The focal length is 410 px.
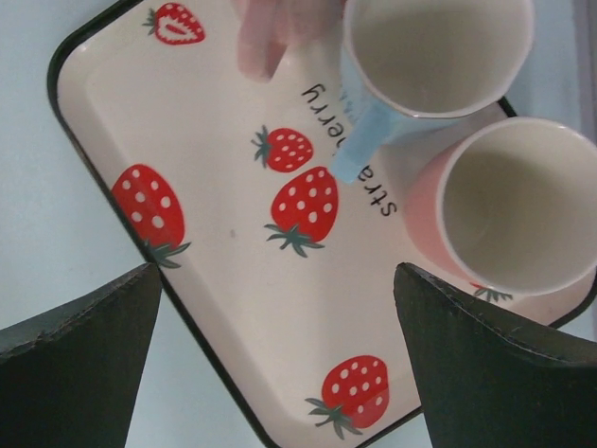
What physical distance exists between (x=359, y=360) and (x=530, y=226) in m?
0.141

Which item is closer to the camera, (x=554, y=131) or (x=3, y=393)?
(x=3, y=393)

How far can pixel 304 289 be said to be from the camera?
293mm

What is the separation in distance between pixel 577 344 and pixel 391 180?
22.1 cm

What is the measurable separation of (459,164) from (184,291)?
0.210 meters

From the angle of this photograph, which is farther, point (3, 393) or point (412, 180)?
point (412, 180)

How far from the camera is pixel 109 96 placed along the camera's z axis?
0.962 ft

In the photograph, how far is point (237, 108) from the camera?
294 mm

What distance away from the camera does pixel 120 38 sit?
0.957 ft

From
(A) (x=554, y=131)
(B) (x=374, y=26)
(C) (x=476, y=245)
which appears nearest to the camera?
(A) (x=554, y=131)

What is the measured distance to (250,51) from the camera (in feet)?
0.643

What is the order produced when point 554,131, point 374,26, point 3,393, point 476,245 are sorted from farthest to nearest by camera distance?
point 476,245 > point 374,26 > point 554,131 > point 3,393

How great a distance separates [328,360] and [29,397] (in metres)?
0.242

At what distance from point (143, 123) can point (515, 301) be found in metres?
0.295

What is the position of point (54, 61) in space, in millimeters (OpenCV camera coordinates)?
(-175, -117, 281)

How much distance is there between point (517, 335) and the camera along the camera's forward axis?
0.276 feet

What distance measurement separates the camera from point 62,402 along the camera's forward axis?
8.0 centimetres

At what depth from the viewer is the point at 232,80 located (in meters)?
0.294

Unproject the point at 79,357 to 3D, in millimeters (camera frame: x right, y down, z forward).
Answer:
(-49, 30, 87)

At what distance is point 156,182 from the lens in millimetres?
294

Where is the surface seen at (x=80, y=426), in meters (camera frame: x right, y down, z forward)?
(-0.049, 0.045, 0.088)

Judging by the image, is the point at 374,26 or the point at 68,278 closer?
the point at 374,26

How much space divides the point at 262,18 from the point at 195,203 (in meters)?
0.142
